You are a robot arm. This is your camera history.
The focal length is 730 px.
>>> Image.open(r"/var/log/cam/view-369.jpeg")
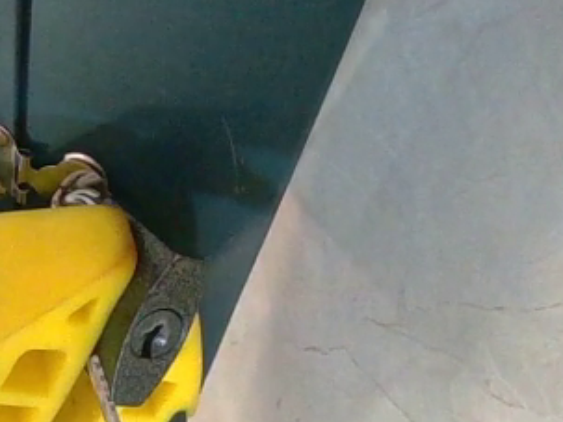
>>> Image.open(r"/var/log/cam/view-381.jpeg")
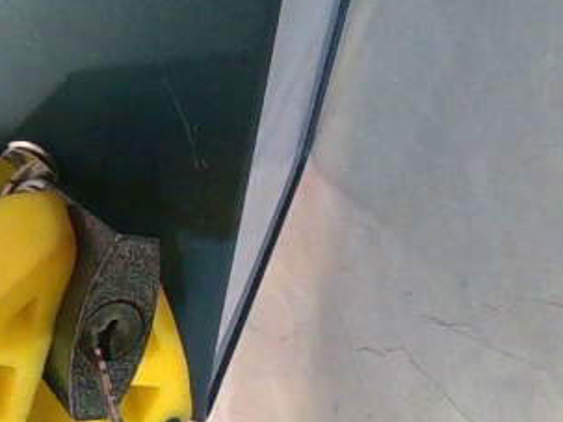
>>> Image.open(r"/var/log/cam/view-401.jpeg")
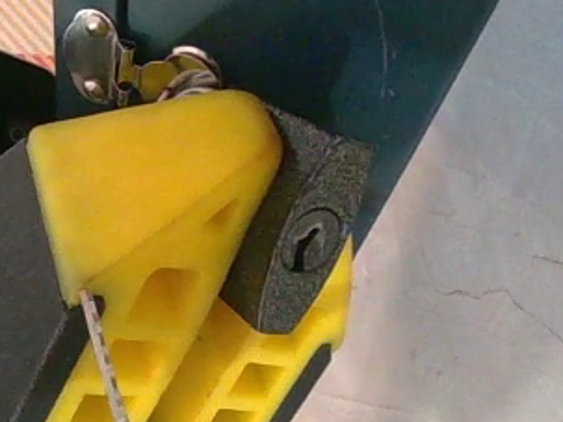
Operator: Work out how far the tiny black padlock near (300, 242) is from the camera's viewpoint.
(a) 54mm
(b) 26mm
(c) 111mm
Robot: c
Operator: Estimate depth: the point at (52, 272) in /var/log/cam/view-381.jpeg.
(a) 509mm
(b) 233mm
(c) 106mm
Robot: c
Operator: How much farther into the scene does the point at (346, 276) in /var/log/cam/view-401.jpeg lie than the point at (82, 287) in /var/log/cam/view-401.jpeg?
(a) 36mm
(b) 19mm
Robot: a
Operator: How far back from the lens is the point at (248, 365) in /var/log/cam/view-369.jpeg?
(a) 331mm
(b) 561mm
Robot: a
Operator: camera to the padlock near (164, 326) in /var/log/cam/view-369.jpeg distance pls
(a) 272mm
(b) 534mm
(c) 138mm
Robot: c
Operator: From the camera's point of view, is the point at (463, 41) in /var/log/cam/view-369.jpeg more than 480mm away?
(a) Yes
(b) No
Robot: b
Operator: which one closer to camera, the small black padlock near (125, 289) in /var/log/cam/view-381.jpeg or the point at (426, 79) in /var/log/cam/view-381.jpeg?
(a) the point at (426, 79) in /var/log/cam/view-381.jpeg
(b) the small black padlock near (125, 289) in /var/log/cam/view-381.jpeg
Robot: b
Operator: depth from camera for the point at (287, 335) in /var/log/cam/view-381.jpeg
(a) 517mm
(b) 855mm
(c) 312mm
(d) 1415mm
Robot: c
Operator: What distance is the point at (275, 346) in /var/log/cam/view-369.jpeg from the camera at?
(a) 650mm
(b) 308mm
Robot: b
